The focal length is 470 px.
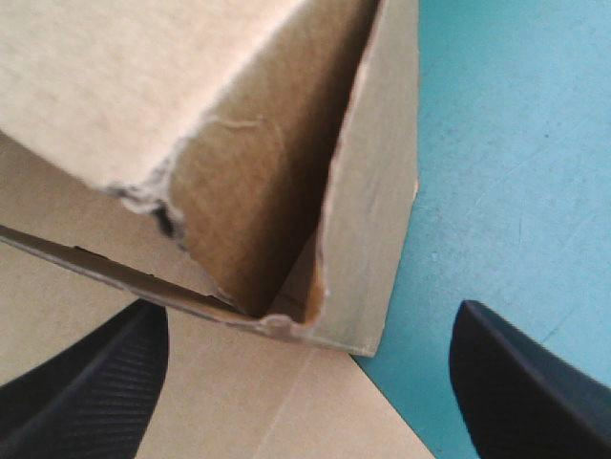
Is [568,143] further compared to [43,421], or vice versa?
[568,143]

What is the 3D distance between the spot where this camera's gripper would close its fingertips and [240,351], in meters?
0.163

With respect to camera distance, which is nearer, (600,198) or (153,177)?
(153,177)

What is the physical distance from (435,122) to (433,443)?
0.175 meters

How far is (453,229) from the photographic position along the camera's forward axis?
26.5 cm

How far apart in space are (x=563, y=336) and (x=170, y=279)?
22.1cm

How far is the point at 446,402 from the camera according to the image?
0.799 feet

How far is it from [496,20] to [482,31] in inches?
0.42

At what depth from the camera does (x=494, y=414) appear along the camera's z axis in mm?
98

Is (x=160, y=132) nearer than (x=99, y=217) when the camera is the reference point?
Yes

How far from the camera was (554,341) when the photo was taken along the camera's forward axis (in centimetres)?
24.0

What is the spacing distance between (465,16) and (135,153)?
28.5 cm

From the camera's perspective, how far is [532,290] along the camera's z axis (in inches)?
9.79

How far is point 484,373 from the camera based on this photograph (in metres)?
0.102

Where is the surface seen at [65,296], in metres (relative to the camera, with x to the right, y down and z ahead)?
(-0.155, 0.058, 0.308)

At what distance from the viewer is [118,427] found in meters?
0.095

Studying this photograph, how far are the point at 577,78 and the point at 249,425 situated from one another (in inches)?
10.55

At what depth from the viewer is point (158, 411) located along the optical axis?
0.273m

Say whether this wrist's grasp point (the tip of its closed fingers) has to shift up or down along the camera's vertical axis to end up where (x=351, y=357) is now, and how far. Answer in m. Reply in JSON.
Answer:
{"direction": "down", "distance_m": 0.050}

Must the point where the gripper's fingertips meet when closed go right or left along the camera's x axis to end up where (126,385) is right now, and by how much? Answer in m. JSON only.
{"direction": "left", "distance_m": 0.038}

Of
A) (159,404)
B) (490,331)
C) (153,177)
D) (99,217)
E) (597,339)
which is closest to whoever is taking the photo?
(153,177)

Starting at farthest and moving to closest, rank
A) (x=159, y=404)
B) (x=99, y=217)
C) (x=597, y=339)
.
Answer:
(x=99, y=217), (x=159, y=404), (x=597, y=339)

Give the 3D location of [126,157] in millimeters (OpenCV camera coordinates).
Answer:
(-25, -7, 66)

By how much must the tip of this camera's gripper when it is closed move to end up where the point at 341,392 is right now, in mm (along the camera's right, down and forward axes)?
(18, 67, 132)

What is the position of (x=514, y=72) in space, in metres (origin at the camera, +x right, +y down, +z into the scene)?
(0.124, -0.080, 0.281)

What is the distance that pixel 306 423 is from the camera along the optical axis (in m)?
0.254
